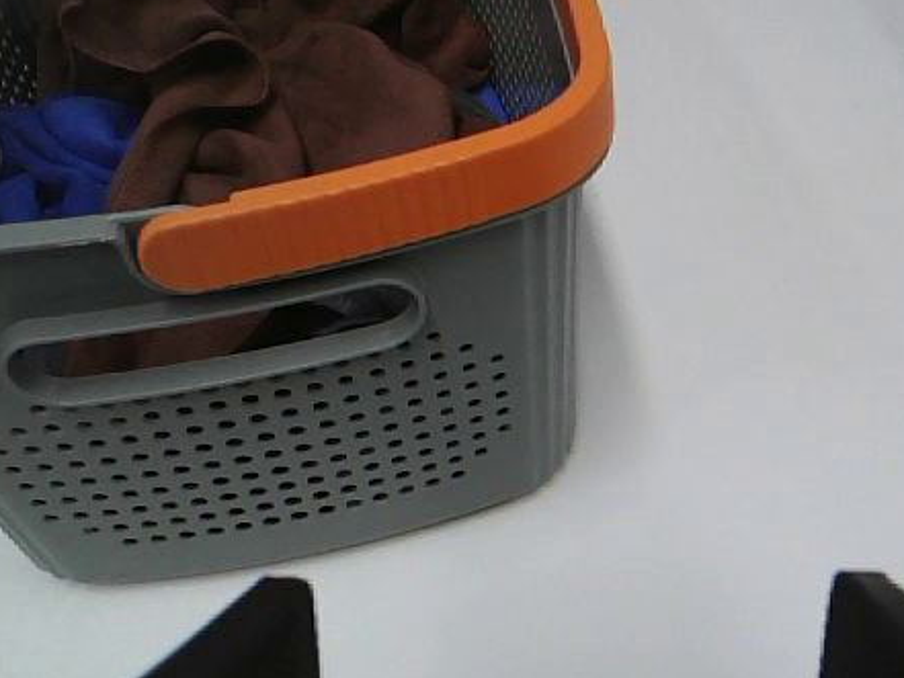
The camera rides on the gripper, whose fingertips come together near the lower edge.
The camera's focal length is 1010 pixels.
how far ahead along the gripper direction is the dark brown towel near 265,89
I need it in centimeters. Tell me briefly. 36.3 cm or so.
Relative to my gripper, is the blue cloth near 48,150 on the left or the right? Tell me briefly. It's left for the blue cloth near 48,150.
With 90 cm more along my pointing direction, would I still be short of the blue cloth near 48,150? No
